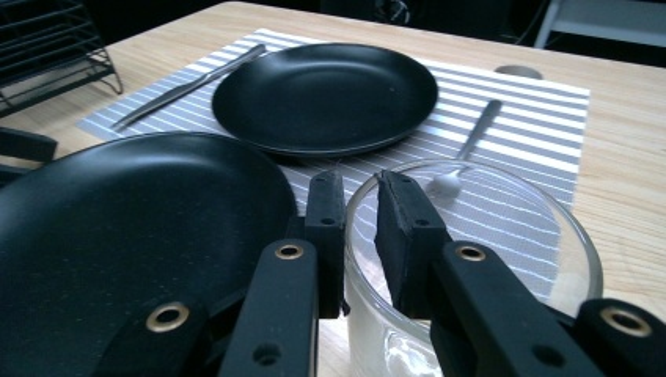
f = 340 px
1. So is the point at (544, 19) further from the camera than 330 centimeters, would you say?
Options: Yes | No
No
2. So is the point at (110, 308) further from the camera than 8 centimeters, would you say?
Options: Yes | No
Yes
3. So is the point at (421, 223) further from the camera than 3.4 centimeters, would you say?
Options: Yes | No
Yes
4. So is the point at (110, 283) further from the camera than 40 centimeters, would you say?
Options: Yes | No
No
5. So is the point at (115, 321) further from the camera than 40 centimeters, would you say?
Options: Yes | No
No
6. So is the point at (483, 121) further from the camera than 10 centimeters, would you say?
Options: Yes | No
Yes
7. At what distance from the camera does the point at (395, 208) appear?
Options: 5 centimeters | 9 centimeters
9 centimeters
8. What's the length of the vector from the point at (110, 308) to the point at (115, 321)? Measure in centimetres.
1 centimeter
